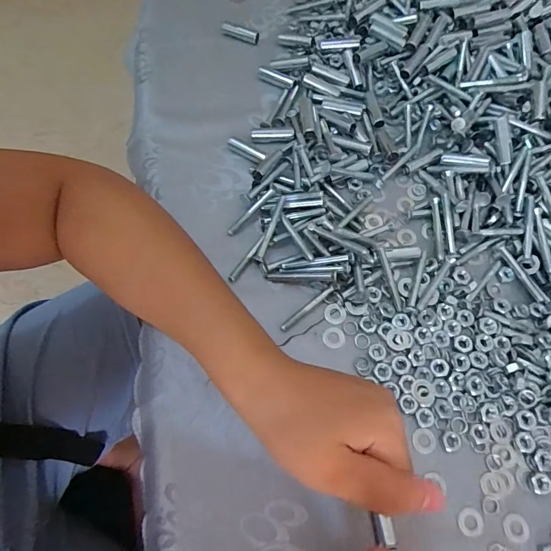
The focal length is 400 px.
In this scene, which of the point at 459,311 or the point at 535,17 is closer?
the point at 459,311

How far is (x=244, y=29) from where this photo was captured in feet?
1.389

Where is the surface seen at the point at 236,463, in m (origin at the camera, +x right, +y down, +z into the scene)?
(-0.026, 0.125, 0.266)

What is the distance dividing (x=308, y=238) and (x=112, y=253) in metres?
0.146

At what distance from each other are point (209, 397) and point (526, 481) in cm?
22.2

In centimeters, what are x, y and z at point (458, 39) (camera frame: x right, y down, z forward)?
(18.3, -23.7, 40.1)

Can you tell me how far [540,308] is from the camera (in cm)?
31.3

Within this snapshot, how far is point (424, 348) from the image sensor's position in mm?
301

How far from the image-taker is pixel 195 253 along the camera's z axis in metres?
0.281

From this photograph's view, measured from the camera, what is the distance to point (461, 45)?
0.394 metres

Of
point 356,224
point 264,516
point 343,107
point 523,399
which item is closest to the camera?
point 264,516

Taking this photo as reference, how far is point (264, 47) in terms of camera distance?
42.3cm

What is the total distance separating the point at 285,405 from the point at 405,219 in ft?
0.690

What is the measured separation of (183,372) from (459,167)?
0.945 feet

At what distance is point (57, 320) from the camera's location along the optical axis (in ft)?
1.488

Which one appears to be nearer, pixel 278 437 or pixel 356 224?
pixel 278 437

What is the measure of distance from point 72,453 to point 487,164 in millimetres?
507

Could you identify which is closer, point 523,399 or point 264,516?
point 264,516

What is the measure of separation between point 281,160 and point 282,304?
13.2 cm

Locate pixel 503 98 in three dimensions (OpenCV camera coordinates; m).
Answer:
(0.212, -0.165, 0.373)

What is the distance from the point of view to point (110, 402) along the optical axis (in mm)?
455

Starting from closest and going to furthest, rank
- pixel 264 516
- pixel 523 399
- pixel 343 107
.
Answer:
1. pixel 264 516
2. pixel 523 399
3. pixel 343 107

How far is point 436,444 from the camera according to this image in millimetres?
276
